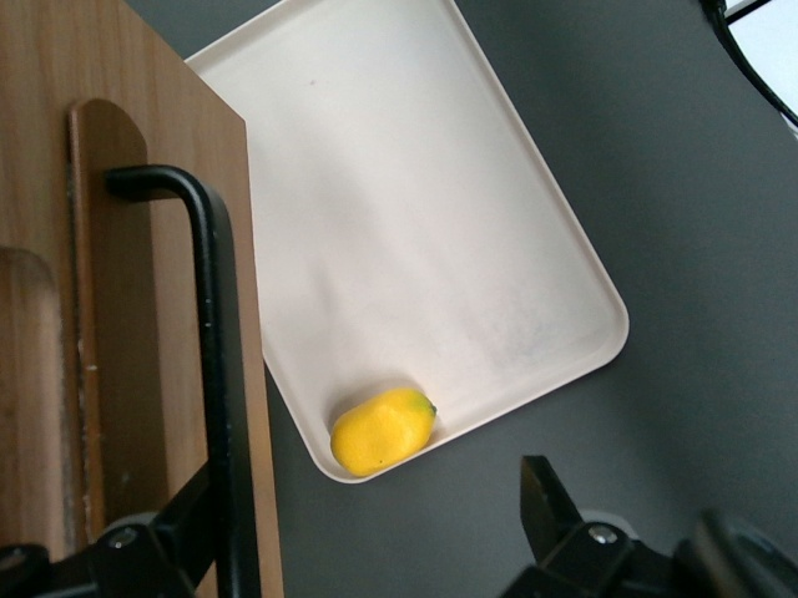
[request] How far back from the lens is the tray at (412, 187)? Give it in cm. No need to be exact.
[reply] 39 centimetres
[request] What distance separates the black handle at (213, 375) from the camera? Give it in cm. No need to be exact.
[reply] 12 centimetres
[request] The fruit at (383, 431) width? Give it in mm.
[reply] 49 millimetres
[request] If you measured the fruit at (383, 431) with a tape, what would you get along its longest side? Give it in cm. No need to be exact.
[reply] 8 centimetres
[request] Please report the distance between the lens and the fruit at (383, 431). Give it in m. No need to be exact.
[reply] 0.34 metres
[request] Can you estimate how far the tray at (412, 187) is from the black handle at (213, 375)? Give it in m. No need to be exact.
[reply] 0.29 metres
